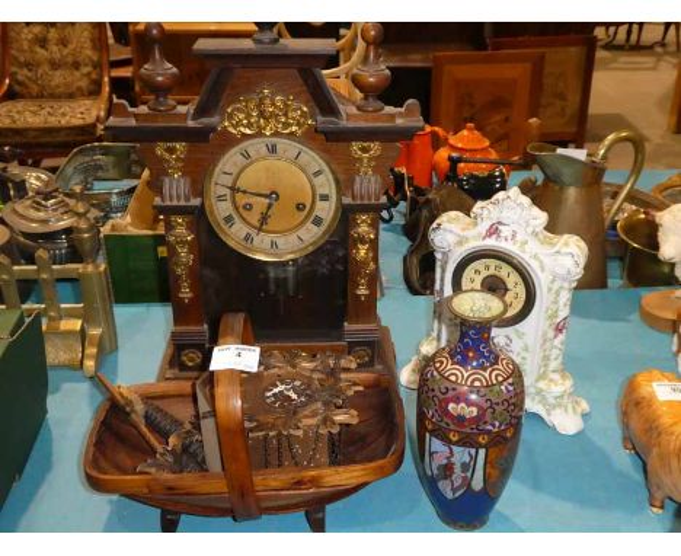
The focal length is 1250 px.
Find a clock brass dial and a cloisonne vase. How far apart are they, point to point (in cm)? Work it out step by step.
Clock brass dial: pixel (272, 198), depth ~ 156.7 cm
Cloisonne vase: pixel (469, 415), depth ~ 138.2 cm
Gap across the image ~ 33.8 cm
Depth gap = 156.7 - 138.2 = 18.5 cm
Straight-line distance = sqrt(gap across the image**2 + depth gap**2) = sqrt(33.8**2 + 18.5**2) = 38.5 cm
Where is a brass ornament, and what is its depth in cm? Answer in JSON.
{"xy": [267, 115], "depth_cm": 152.6}
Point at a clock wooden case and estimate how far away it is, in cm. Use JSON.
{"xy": [269, 194], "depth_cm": 156.7}
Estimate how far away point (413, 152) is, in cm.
215.1
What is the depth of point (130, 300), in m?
1.94
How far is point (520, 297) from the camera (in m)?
1.58
